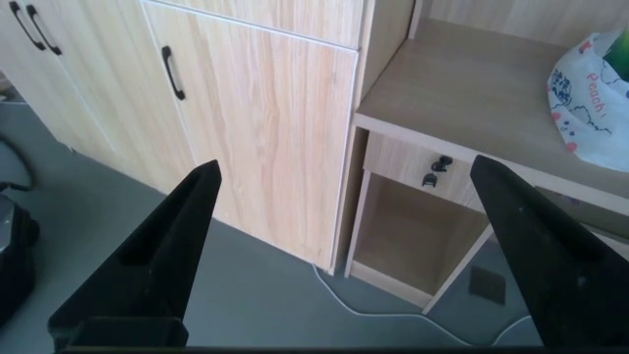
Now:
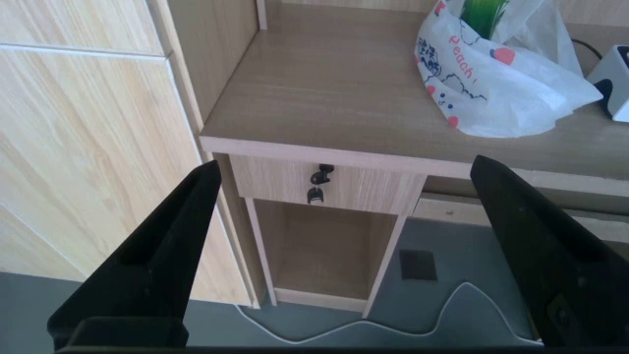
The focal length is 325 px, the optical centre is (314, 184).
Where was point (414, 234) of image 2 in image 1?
[490, 255]
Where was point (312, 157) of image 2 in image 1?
[438, 148]
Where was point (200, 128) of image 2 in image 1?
[356, 107]
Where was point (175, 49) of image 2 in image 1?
[364, 46]
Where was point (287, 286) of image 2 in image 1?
[364, 262]
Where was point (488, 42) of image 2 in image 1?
[627, 84]
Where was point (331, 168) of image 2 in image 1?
[450, 161]
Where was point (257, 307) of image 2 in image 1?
[332, 274]
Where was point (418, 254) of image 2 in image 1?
[490, 275]
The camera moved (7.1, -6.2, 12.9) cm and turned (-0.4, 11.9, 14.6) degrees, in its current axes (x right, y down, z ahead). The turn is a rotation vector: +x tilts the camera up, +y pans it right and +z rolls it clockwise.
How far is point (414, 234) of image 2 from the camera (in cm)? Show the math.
Same point in image 1: (490, 255)
Lens distortion: small
Corrected for the turn = (490, 255) rotated by (0.4, -11.9, -14.6) degrees = (421, 212)
Parallax in y = 212 - 234 = -22 px
Pixels from centre = 212 - 184 = 28 px
Depth = (focal length × move down - pixels from centre × move ahead) / parallax = (325 × (-6.2) - 28 × 12.9) / (-22) = (-2015 - 361.2) / (-22) = -2376.2 / (-22) = 108.0 cm
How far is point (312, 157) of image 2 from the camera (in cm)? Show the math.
Same point in image 1: (438, 148)
Lens distortion: small
Corrected for the turn = (438, 148) rotated by (0.4, -11.9, -14.6) degrees = (354, 127)
Parallax in x = 354 - 312 = 42 px
Pixels from centre = 354 - 314 = 40 px
Depth = (focal length × move right - pixels from centre × move ahead) / parallax = (325 × 7.1 - 40 × 12.9) / 42 = (2307.5 - 516) / 42 = 1791.5 / 42 = 42.7 cm
